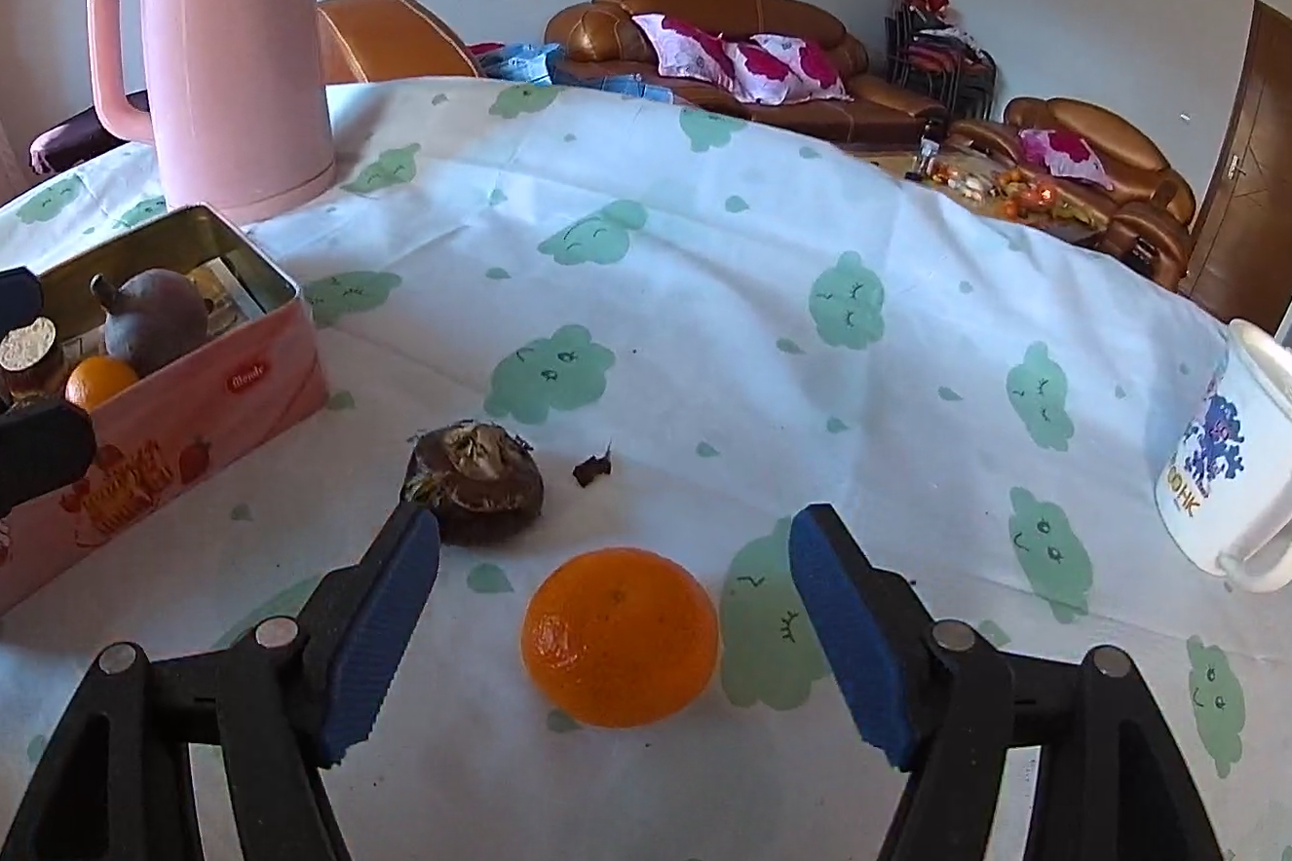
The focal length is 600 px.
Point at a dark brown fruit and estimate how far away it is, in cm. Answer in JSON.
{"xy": [476, 482], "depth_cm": 16.8}
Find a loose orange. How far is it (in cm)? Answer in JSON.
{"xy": [620, 638], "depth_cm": 12.6}
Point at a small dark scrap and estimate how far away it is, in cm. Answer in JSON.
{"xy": [593, 468], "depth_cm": 20.1}
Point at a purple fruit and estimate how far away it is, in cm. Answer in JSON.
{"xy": [151, 316], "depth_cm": 18.8}
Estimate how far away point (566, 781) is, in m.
0.119
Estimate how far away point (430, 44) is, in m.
1.163
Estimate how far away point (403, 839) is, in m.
0.101
